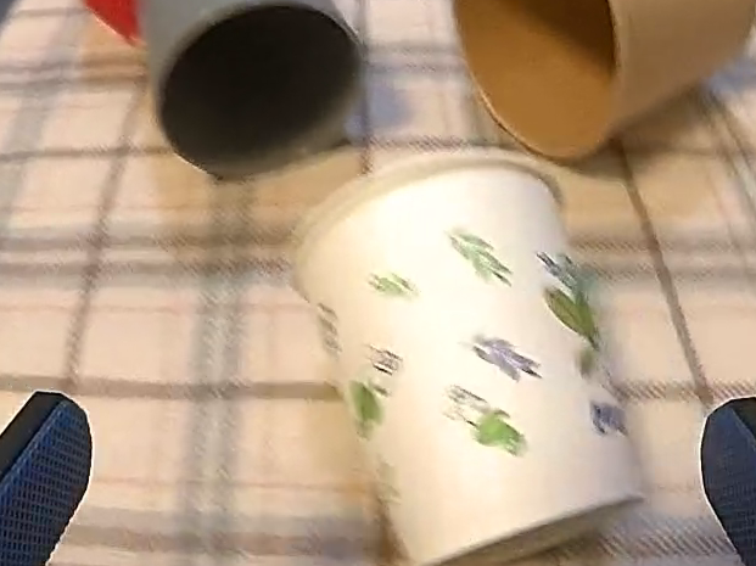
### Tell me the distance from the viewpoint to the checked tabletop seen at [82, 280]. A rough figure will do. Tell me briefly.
It's about 23 cm away.

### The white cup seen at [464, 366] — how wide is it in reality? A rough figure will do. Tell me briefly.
I'd estimate 6 cm.

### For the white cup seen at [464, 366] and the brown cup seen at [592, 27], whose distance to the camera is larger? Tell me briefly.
That's the brown cup.

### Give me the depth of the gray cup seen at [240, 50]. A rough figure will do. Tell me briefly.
Its depth is about 30 cm.

